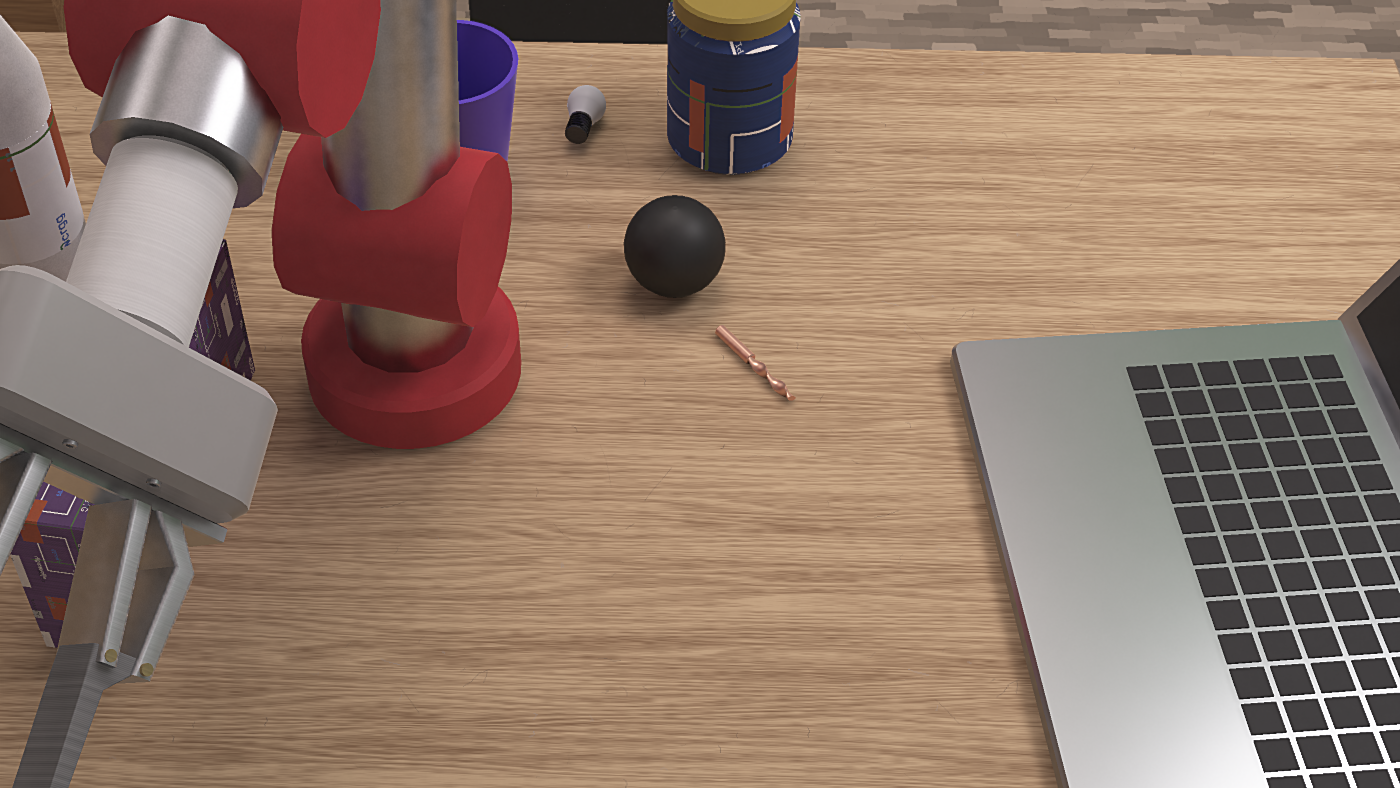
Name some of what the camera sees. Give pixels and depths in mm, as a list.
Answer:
- bulb (583,112): 1128 mm

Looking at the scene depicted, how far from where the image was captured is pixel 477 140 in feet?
3.47

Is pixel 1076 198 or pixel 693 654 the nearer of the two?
pixel 693 654

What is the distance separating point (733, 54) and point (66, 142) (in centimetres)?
40.1

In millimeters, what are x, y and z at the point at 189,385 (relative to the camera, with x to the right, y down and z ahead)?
(-177, -3, 667)

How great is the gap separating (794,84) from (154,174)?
492mm

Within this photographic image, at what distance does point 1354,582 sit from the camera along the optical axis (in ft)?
2.97

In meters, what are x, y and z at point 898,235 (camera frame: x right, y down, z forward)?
(0.112, -0.089, 1.085)

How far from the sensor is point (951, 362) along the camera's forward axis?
1010 millimetres

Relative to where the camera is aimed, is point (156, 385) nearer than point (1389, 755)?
Yes

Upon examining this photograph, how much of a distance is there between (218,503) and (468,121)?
0.41 m

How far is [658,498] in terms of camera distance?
951mm

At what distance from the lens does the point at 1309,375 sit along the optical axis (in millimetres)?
998

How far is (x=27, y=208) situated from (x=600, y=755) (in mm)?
412

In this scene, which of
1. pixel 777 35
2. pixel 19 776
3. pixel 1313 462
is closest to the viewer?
pixel 19 776

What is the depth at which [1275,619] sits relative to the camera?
0.89 m

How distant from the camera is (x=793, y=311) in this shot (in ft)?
3.42

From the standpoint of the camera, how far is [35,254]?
1.00 metres
